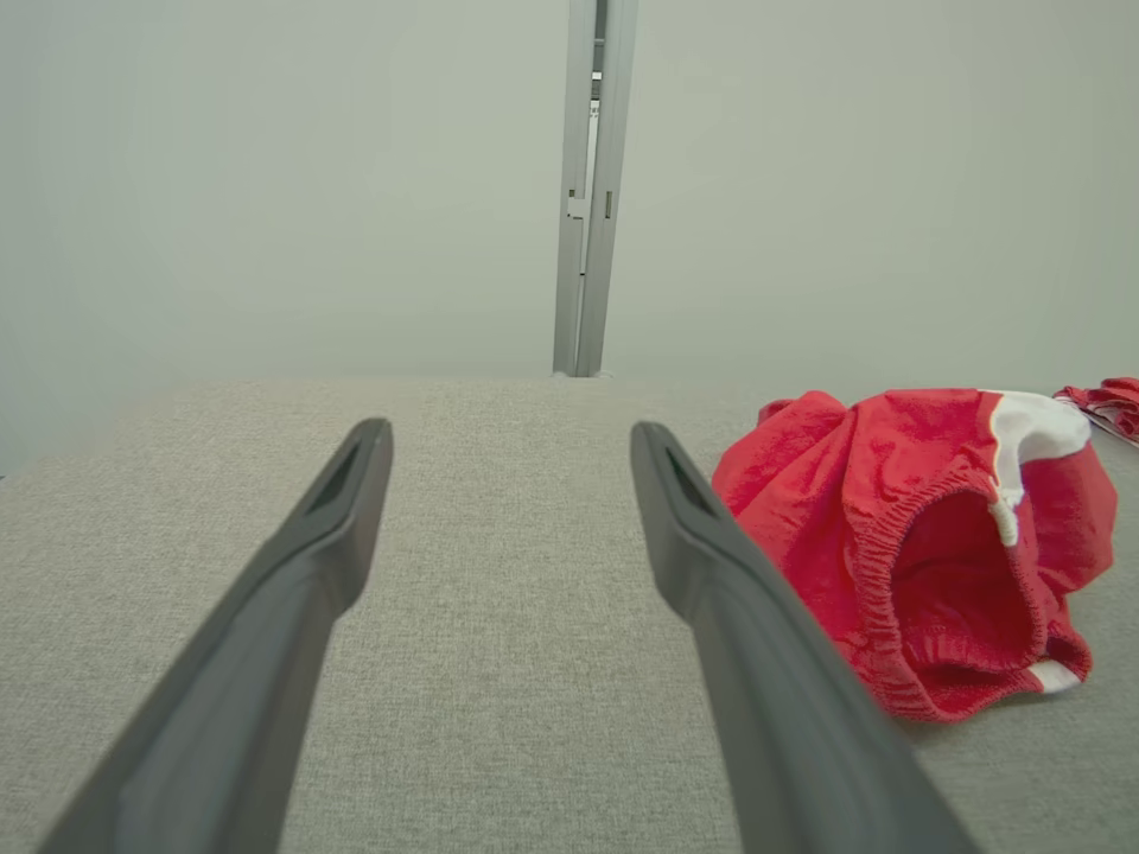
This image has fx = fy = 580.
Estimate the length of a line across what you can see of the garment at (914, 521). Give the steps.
Actual span ≈ 14.1 cm
Endpoints: (912, 390), (918, 718)
Span in the image = √((918 − 912)² + (718 − 390)²) = 328 px
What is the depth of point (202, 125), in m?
0.726
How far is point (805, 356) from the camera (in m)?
0.886
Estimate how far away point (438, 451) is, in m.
0.406
